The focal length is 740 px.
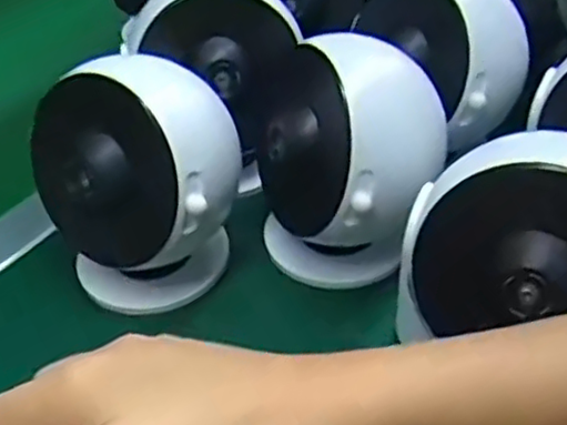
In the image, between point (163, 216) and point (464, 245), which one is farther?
point (163, 216)

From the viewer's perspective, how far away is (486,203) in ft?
0.948

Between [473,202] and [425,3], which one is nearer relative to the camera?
[473,202]

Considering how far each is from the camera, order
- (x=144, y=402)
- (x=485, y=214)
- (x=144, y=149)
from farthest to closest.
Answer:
1. (x=144, y=149)
2. (x=485, y=214)
3. (x=144, y=402)

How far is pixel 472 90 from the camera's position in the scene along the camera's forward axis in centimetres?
40.3

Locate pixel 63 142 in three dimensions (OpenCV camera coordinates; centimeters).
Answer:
(-10.8, -3.4, 36.6)

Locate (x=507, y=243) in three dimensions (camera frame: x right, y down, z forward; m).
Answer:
(0.087, 0.012, 0.288)

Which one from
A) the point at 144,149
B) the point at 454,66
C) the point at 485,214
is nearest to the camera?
the point at 485,214

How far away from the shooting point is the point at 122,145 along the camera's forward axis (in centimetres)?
35.4

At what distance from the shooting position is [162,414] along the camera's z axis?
0.658 feet

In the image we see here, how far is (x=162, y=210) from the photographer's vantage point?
0.350 m

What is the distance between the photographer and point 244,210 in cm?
43.4

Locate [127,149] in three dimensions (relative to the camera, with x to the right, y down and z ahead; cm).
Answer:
(-7.4, -3.0, 35.3)

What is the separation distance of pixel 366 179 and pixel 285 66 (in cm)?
12.8

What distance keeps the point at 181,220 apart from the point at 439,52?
175 millimetres

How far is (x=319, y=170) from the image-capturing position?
36.0 centimetres

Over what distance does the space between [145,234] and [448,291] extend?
0.479 feet

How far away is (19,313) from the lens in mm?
429

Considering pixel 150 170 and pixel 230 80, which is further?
pixel 230 80

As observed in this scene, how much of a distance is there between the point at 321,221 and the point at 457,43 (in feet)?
0.417

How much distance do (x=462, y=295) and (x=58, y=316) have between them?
0.249 m

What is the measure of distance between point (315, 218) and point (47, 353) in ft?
0.601

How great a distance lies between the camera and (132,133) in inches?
13.71
